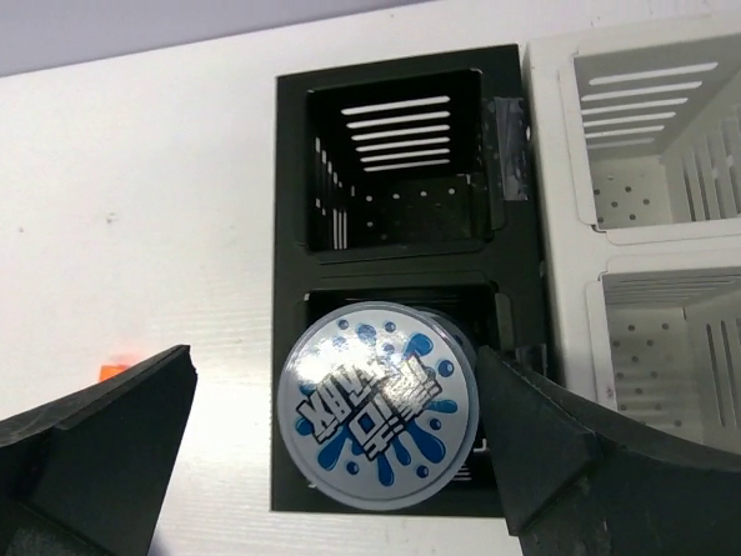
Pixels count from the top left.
Determine whether the gripper is lined up with the black box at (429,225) to a tolerance of 5 centimetres. Reply YES or NO.
Answer:
NO
How far must the end effector move forward until its tips are level with the black box? I need it in centimeters.
Answer:
14.8 centimetres
